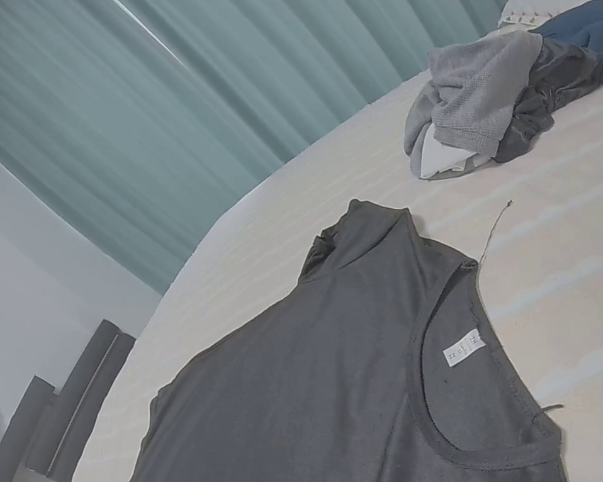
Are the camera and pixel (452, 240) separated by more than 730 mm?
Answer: No
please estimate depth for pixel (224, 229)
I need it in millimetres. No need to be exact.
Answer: 1371
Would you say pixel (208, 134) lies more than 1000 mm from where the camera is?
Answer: Yes
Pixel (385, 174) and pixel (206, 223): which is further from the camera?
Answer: pixel (206, 223)
